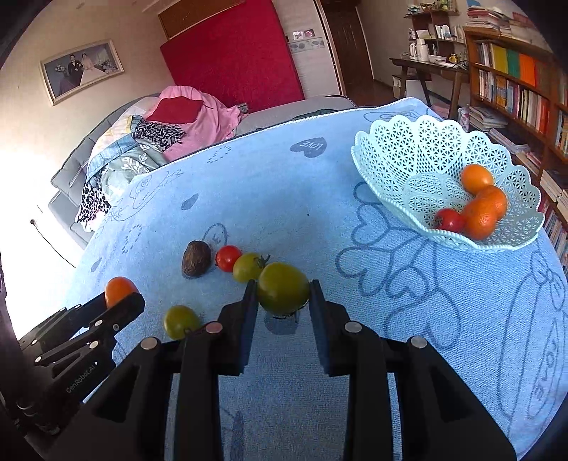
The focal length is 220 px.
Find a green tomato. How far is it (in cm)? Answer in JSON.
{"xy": [283, 293], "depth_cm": 10.8}
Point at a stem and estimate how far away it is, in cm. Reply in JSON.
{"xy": [260, 261], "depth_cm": 19.3}
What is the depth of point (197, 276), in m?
0.227
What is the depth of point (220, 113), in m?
1.773
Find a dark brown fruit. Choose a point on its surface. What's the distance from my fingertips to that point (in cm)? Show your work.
Where the fingertips would meet: at (283, 292), depth ~ 12.9 cm
Dark brown fruit: at (196, 262), depth ~ 21.1 cm
Ahead = object depth - fingertip depth = 21.1 - 12.9 = 8.2 cm
Right of the fingertips ~ -8.8 cm
Down from the fingertips ~ -0.5 cm
Distance = sqrt(ahead**2 + right**2 + down**2) = sqrt(8.2**2 + (-8.8)**2 + (-0.5)**2) = 12.0 cm
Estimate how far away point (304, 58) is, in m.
2.383
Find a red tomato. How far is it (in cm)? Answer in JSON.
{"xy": [449, 220], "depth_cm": 14.3}
